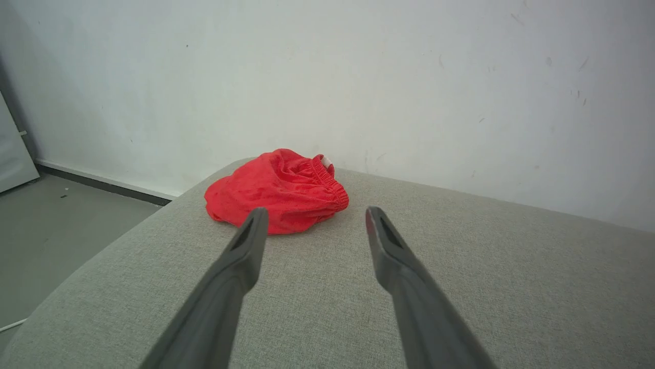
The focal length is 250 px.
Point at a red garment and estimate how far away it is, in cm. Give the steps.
Location: (283, 182)
Opposite edges: (226, 221), (333, 167)
Apparent size = √((333 - 226)² + (221 - 167)²) = 120 px
Actual size ≈ 17.8 cm
Depth = focal length × actual size / apparent size = 250 × 17.8 / 120 = 37.1 cm
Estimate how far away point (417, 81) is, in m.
0.558
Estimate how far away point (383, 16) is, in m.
0.521
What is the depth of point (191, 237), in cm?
32.9
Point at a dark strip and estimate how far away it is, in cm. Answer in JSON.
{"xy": [94, 183], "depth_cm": 113.5}
